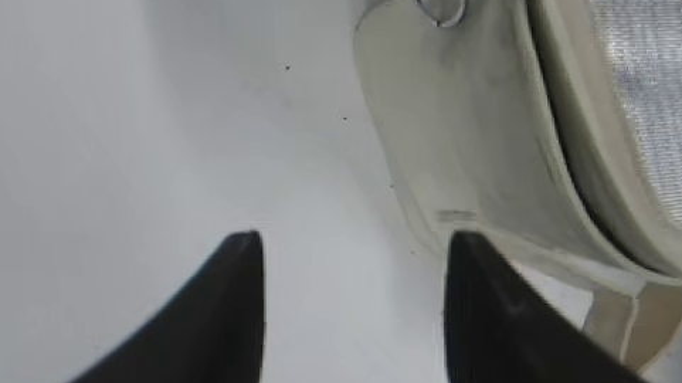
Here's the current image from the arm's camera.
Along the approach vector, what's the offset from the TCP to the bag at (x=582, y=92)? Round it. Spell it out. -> ten centimetres
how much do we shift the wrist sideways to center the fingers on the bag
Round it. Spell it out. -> seven centimetres right
